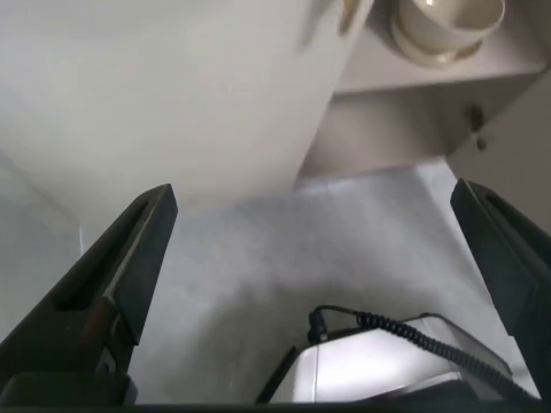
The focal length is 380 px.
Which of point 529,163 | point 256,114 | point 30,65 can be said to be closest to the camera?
point 30,65

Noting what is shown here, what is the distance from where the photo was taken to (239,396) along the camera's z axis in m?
0.721

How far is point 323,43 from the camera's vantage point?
1.215 feet

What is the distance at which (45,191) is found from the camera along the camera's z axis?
1.744 feet

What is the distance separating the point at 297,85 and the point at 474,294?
0.723 meters

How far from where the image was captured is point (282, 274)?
803mm

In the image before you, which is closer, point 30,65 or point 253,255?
point 30,65

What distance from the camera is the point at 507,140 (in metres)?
0.692

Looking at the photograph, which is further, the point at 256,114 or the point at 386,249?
the point at 386,249

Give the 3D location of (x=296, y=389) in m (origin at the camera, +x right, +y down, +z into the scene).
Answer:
(0.030, 0.252, 0.512)

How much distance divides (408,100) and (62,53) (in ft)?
2.524

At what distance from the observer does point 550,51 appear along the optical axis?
23.31 inches

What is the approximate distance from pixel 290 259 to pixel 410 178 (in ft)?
1.245

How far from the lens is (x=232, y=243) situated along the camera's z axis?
79.8cm

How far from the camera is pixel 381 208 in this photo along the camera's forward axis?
0.896 metres

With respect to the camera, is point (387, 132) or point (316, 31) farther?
point (387, 132)

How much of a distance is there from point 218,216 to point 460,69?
1.729 ft

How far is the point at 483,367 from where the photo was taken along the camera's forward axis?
0.550 metres

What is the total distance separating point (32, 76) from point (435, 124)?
2.610 feet

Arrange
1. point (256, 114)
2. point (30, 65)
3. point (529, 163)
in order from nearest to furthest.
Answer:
1. point (30, 65)
2. point (256, 114)
3. point (529, 163)

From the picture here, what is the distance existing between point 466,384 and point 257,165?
46.8cm

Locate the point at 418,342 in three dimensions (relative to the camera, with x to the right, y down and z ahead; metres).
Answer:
(0.211, 0.201, 0.544)

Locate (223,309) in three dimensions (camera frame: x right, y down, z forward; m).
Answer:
(-0.105, 0.207, 0.759)
